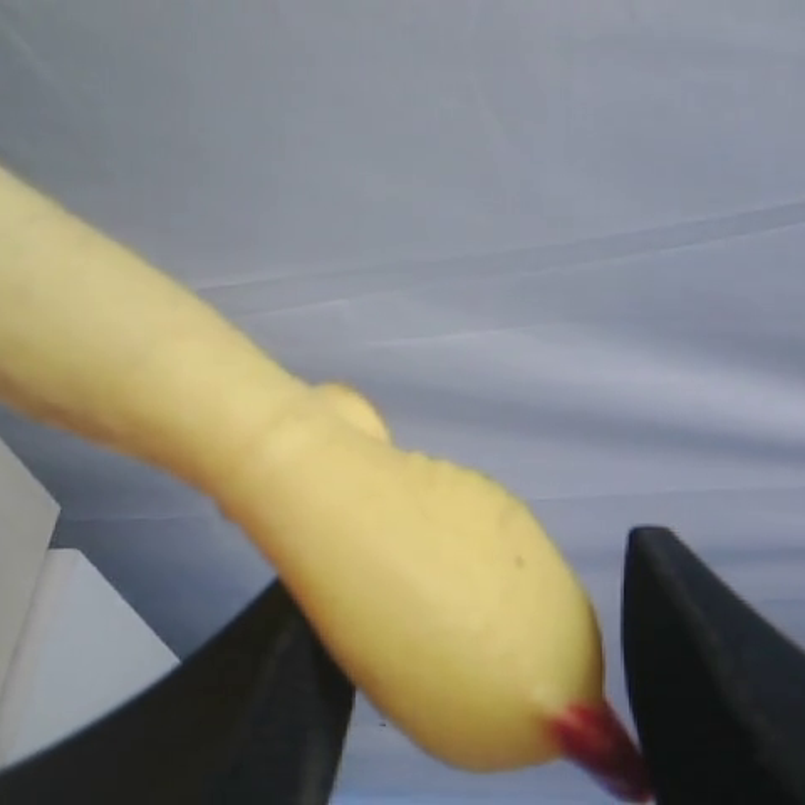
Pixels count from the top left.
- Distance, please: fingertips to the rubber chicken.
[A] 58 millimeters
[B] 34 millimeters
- [B] 34 millimeters
